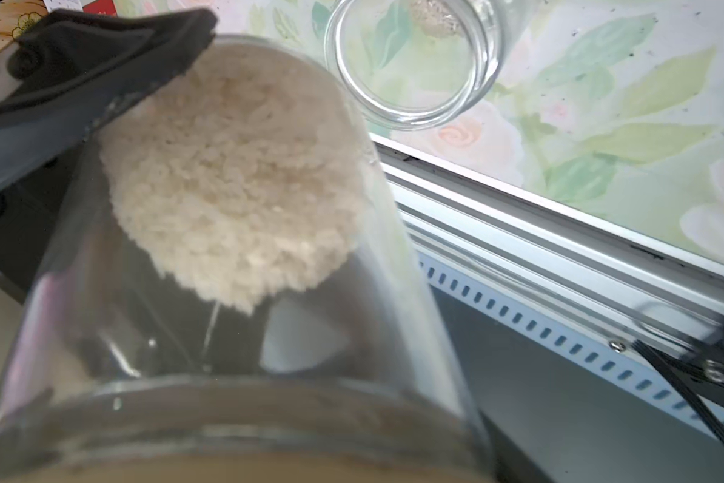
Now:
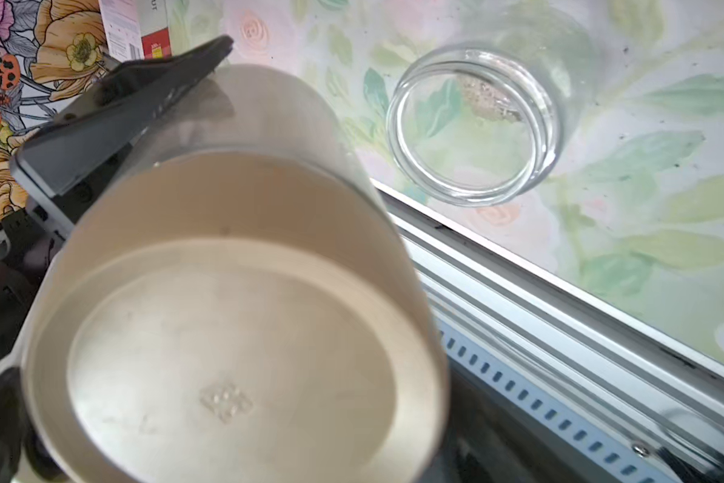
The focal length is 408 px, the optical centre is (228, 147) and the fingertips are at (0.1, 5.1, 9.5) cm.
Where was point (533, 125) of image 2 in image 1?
[470, 32]
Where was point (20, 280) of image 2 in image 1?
out of view
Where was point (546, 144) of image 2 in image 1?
[487, 51]
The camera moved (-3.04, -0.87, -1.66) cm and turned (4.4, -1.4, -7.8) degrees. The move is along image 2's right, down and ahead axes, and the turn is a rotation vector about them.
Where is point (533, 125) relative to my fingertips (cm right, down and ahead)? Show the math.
Match in image 1: (470, 32)
Lens distortion: small
Without the rotation = (470, 32) rotated by (-4.4, 1.4, 7.8) degrees = (491, 98)
Shift in x = 491 - 533 = -42 px
Pixels from centre = 491 - 228 = 263 px
Depth = (focal length × move right - pixels from centre × move ahead) / shift = (408 × (-3.04) - 263 × (-1.66)) / (-42) = (-1240.32 - (-436.58)) / (-42) = -803.74 / (-42) = 19.1 cm
Right of the camera = (x - centre x) × depth / focal length = (533 - 228) × 19.1 / 408 = 14.3 cm
Down from the camera = (y - centre y) × depth / focal length = (125 - 147) × 19.1 / 408 = -1.0 cm
Offset = (right, down, depth) - fingertips = (14.3, -1.0, 19.1) - (0.1, 5.1, 9.5) = (14.2, -6.1, 9.6) cm
Between the fingers? no
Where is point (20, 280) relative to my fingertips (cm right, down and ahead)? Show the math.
Match in image 1: out of view, so can't triangulate
Depth ≈ 21.0 cm
Right of the camera ≈ -10.7 cm
Down from the camera ≈ 6.4 cm
Offset = (right, down, depth) - fingertips = (-10.7, 6.4, 21.0) - (0.1, 5.1, 9.5) = (-10.8, 1.3, 11.5) cm
Between the fingers? no
